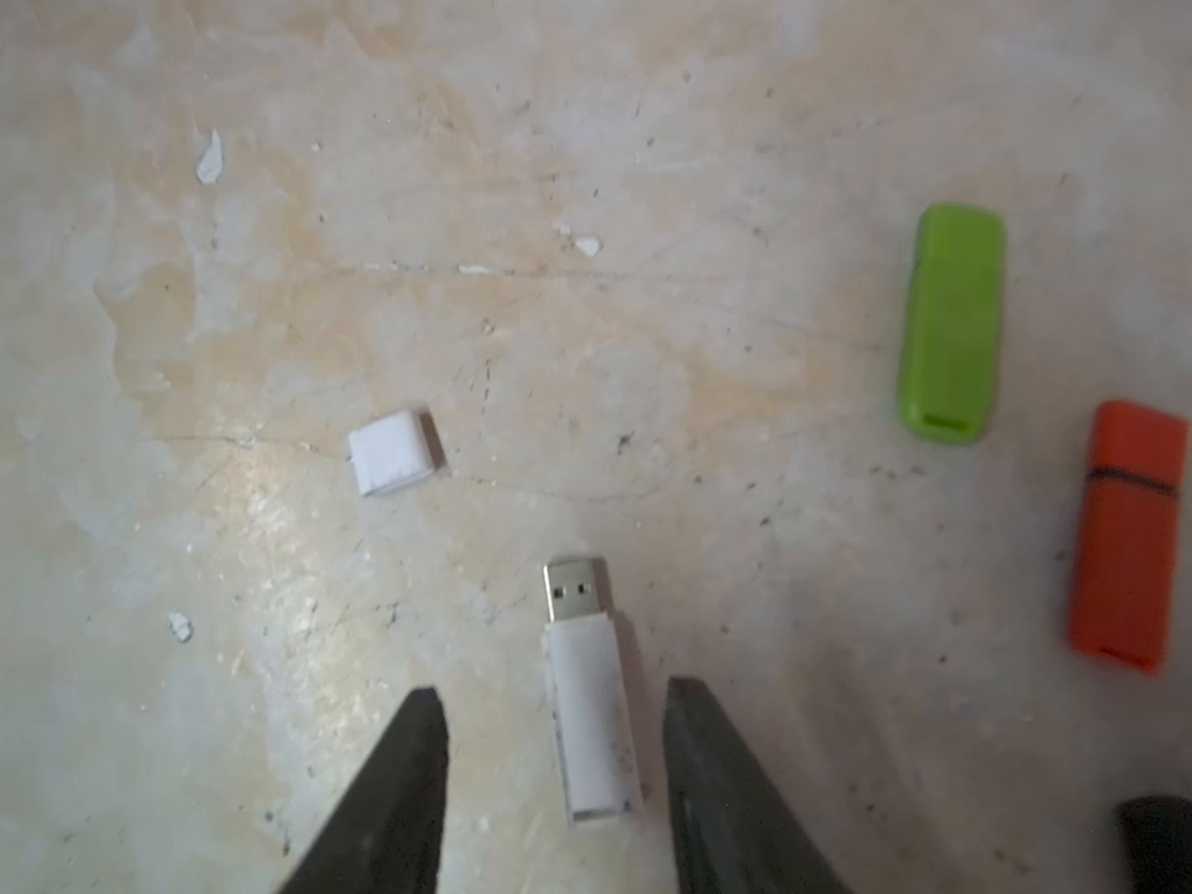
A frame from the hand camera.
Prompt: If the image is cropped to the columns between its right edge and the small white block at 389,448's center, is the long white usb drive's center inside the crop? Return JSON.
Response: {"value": "yes"}

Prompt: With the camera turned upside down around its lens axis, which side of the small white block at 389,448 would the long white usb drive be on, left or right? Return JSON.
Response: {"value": "left"}

